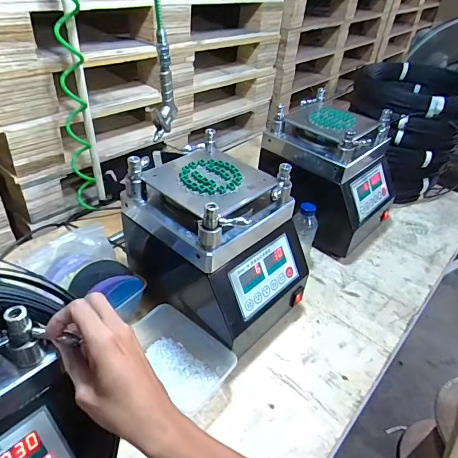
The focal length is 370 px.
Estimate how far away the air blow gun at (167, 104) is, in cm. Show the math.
Opposite edges: (157, 33), (169, 133)
Physical size ≈ 18.0 cm
Apparent size = √((169 - 157)² + (133 - 33)²) = 101 px
Distance from the camera = focal length × physical size / apparent size = 370 × 18.0 / 101 = 65.9 cm
